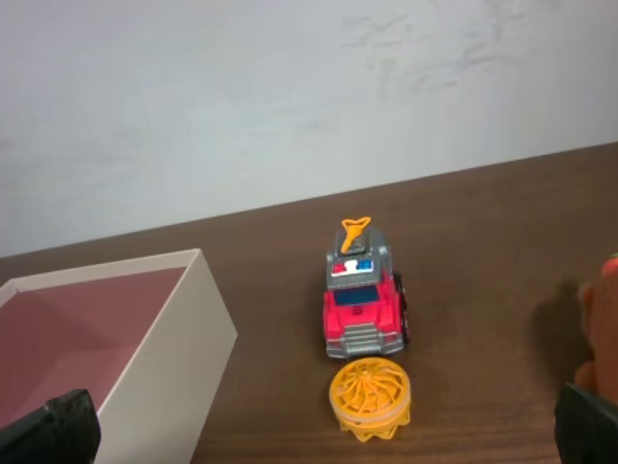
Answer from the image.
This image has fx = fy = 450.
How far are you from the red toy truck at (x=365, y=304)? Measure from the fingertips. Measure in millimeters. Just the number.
233

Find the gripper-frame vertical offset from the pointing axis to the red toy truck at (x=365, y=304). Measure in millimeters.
down 101

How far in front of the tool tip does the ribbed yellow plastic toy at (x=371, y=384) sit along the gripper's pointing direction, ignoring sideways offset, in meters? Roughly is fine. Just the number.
0.15

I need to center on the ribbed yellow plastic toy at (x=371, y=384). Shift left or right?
right

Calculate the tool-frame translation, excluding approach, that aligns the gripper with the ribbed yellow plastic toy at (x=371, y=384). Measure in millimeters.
right 35; down 125

